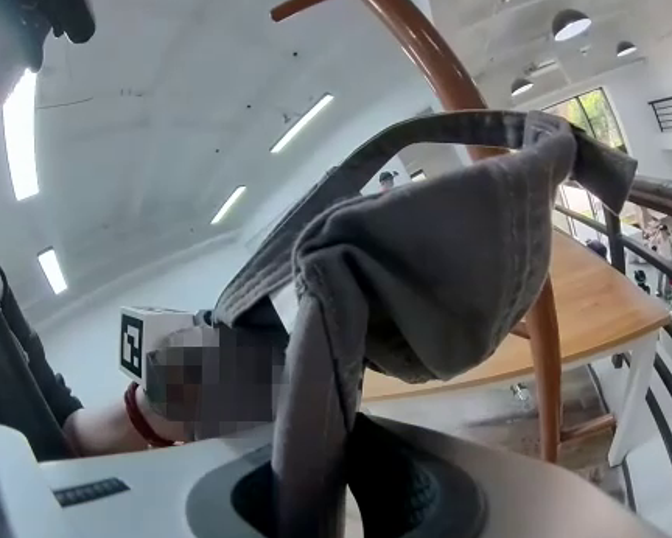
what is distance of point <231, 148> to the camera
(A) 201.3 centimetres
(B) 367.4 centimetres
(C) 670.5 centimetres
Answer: B
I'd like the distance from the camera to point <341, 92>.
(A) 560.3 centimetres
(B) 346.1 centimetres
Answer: B
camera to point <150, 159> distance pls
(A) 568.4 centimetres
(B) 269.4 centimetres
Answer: B
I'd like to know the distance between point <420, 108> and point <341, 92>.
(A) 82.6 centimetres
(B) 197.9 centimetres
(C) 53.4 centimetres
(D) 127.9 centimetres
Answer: D
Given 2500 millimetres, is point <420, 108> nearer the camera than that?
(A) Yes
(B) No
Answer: B
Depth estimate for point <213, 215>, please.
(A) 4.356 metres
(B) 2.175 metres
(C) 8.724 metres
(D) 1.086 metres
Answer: A
